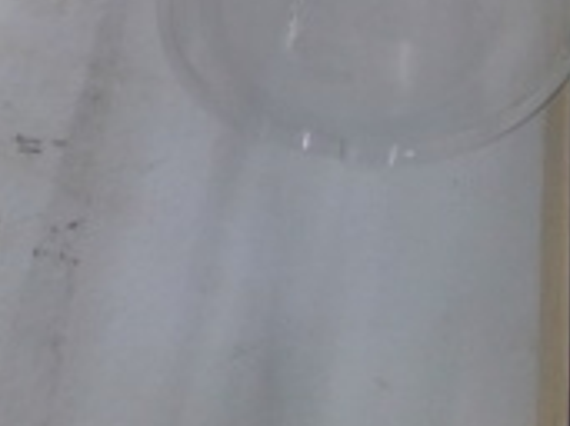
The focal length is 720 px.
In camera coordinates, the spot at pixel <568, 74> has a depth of 25.7 cm.
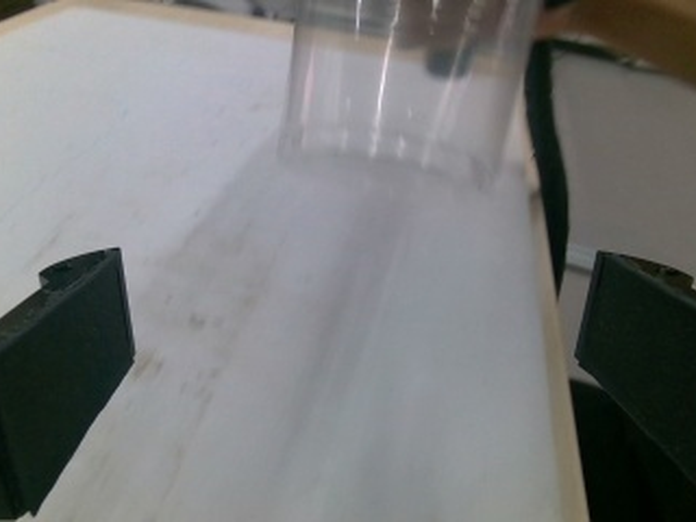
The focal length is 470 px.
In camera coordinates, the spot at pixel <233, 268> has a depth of 24.5 cm.
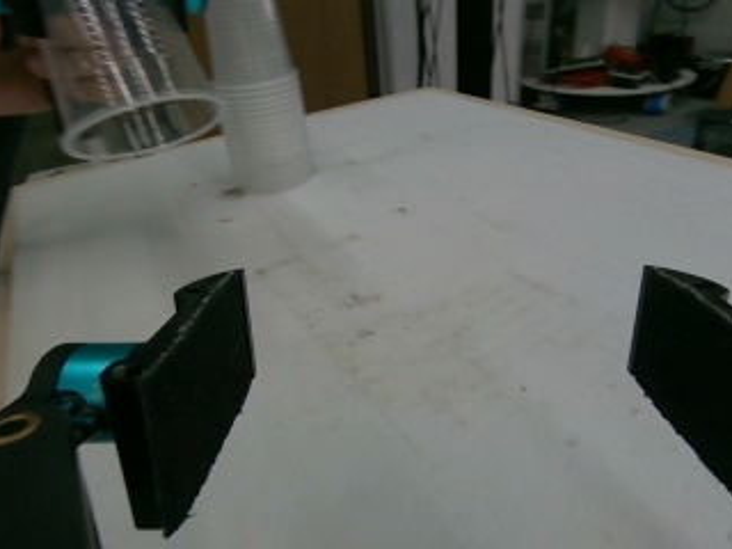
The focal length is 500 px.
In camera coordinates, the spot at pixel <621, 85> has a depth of 204.7 cm.
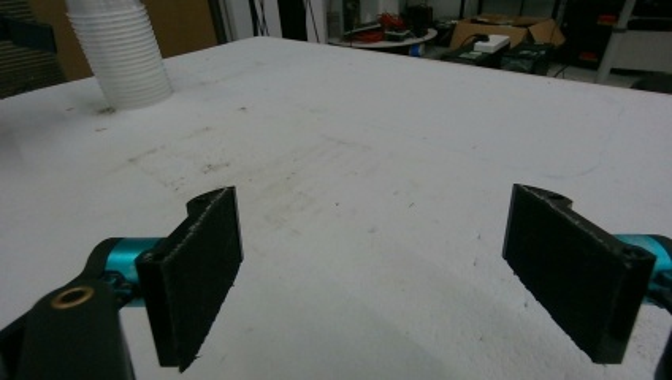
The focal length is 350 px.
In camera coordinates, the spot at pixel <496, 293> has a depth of 14.8 cm.
